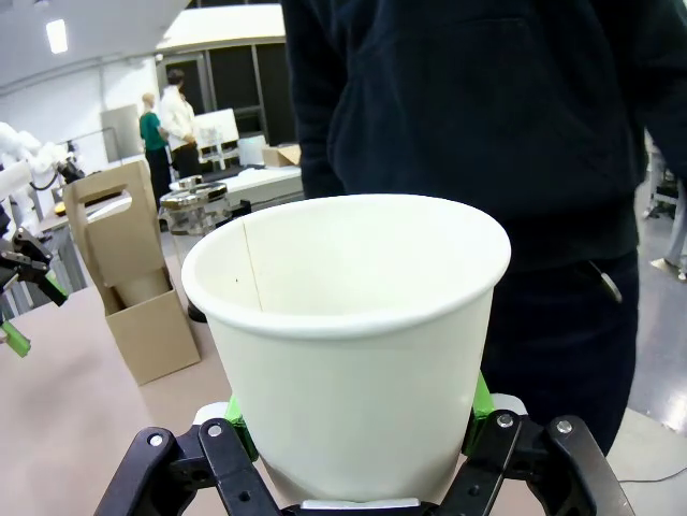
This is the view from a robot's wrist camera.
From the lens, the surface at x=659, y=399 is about 120.4 centimeters away.
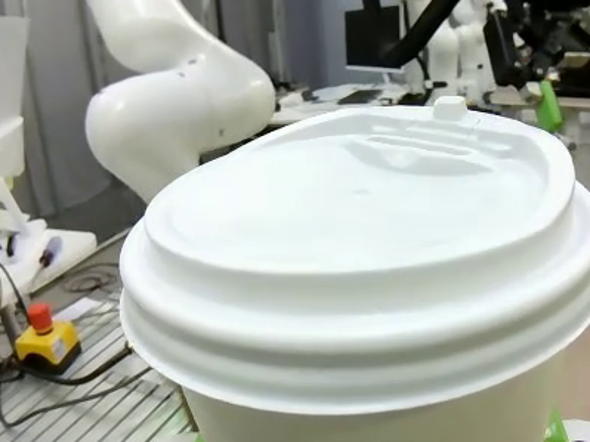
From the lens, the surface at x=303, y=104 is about 254.8 centimeters away.
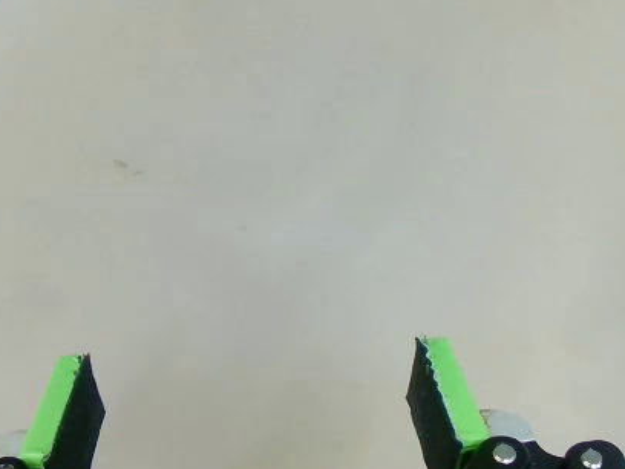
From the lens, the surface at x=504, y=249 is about 36.5 centimeters away.
